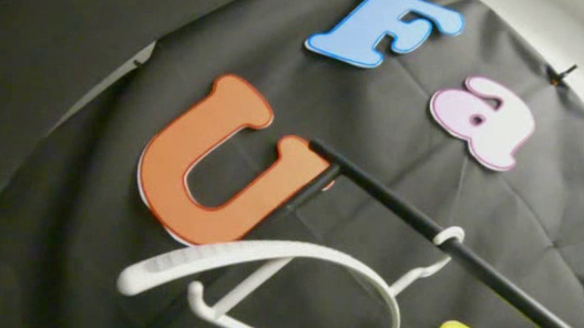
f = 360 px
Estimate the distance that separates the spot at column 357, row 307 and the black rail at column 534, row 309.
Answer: 13.6 inches
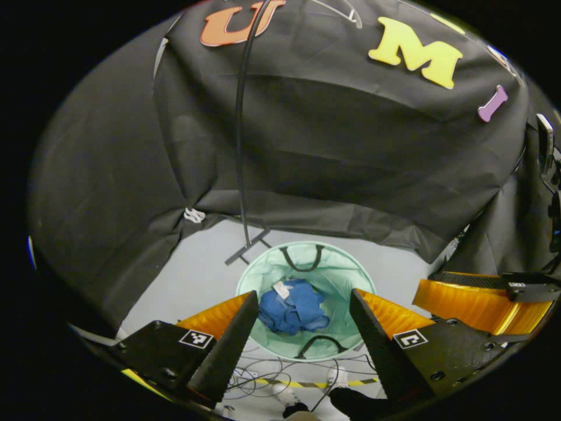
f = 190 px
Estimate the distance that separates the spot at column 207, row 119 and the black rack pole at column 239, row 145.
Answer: 10.7 inches
